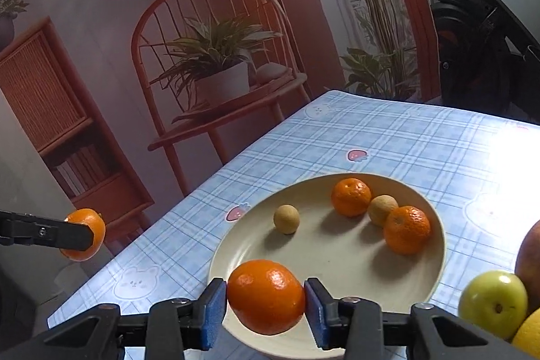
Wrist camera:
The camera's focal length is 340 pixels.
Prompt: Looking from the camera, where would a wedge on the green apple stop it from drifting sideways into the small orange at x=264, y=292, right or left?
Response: Left.

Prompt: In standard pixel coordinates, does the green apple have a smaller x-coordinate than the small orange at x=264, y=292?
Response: No.

